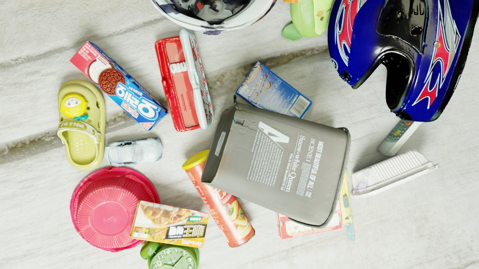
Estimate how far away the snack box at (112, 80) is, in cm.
70.6
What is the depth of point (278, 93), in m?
0.76
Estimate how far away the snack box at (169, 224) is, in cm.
71.5
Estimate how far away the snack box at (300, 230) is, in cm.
81.5
